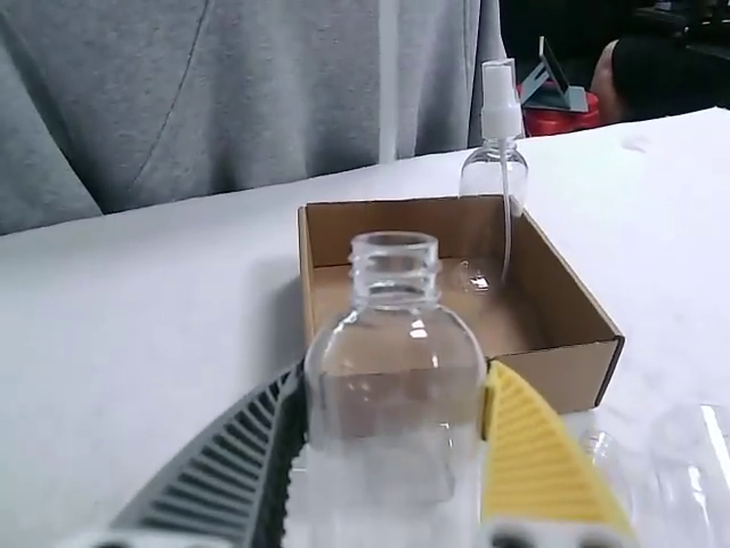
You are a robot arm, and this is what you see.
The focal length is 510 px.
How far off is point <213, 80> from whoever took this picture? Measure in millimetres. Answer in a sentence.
Point <213, 80> is at a depth of 396 millimetres.
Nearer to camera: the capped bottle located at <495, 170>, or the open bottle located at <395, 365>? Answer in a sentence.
Between the capped bottle located at <495, 170> and the open bottle located at <395, 365>, the lens is nearest to the open bottle.
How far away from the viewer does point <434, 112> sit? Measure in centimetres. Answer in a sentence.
The z-distance from the camera to point <434, 112> is 51.3 centimetres.
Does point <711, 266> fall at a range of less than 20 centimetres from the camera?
No.
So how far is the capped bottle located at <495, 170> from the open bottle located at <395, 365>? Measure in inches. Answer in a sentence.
The segment joining the capped bottle located at <495, 170> and the open bottle located at <395, 365> has a length of 8.0 inches.
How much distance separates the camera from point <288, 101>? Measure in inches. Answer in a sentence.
Point <288, 101> appears at a camera distance of 16.8 inches.
